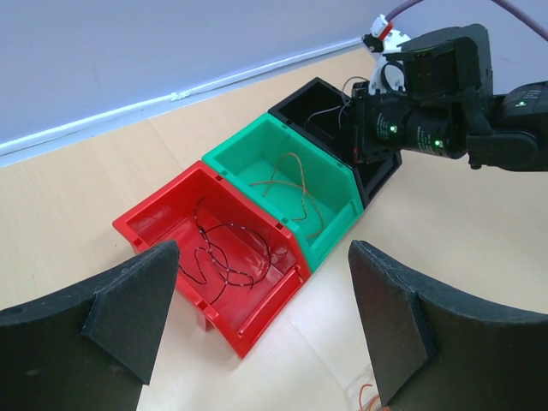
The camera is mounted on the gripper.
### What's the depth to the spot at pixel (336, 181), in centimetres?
42.8 cm.

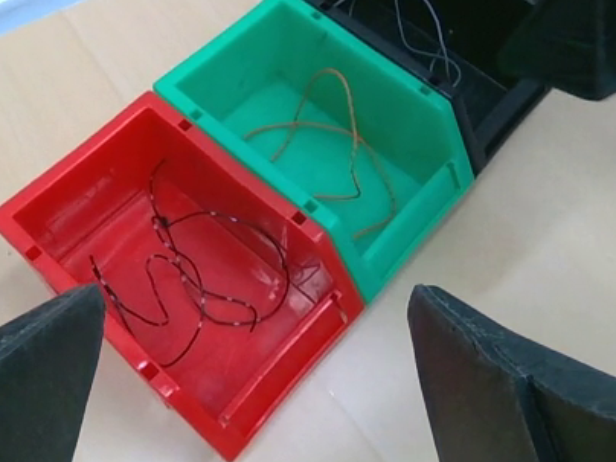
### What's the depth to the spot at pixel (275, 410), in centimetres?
32.8 cm.

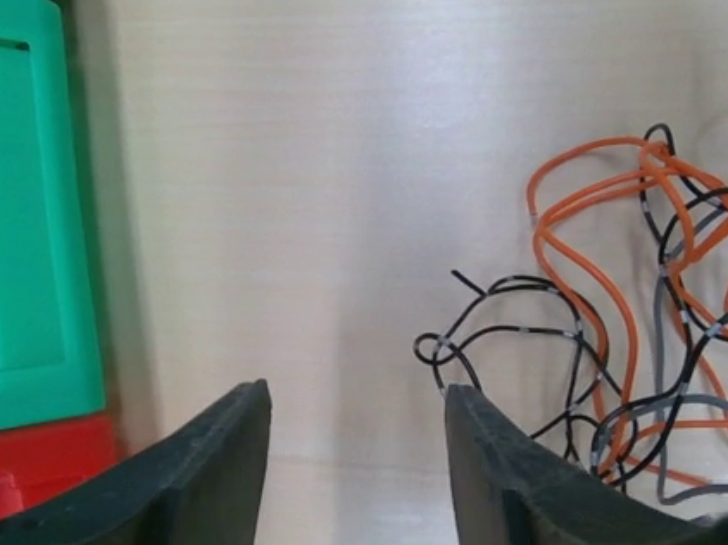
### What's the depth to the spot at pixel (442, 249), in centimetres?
20.2 cm.

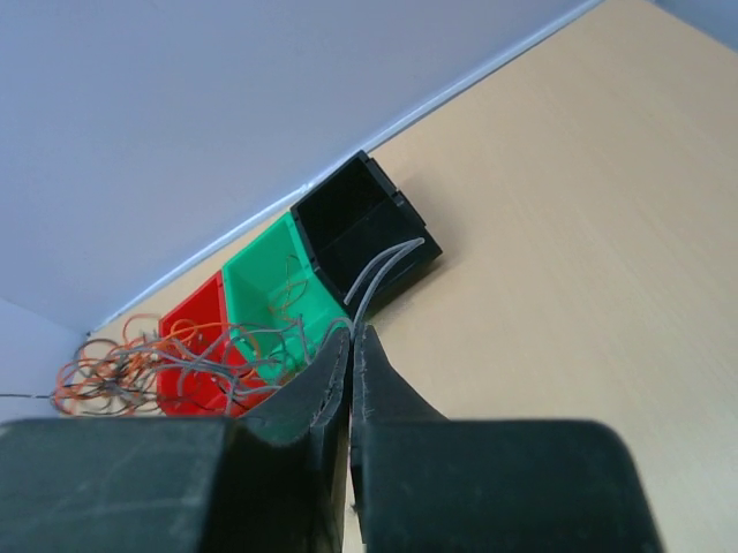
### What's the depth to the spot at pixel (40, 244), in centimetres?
78.4 cm.

